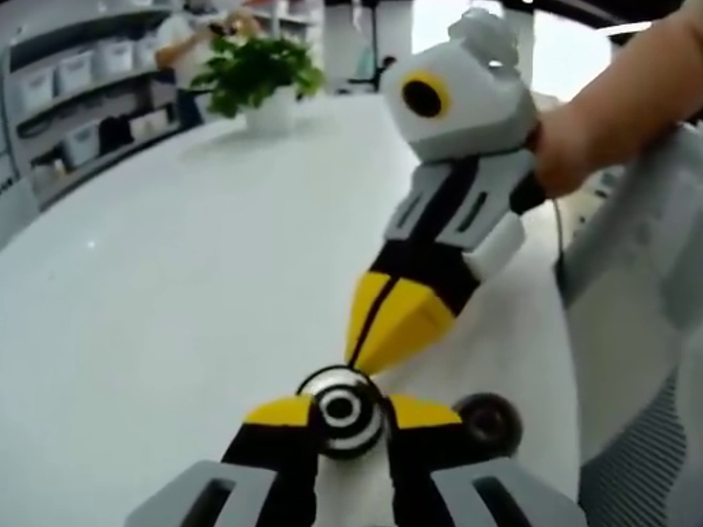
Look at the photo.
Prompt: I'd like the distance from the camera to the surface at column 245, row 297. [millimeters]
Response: 221 mm

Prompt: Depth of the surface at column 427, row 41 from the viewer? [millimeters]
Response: 3528 mm

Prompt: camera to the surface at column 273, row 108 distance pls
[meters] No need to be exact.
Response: 0.66 m

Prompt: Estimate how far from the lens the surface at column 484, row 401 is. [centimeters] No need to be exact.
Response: 12 cm

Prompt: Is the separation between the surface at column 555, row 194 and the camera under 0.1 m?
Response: No

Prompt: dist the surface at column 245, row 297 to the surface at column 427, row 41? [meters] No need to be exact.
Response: 5.05 m

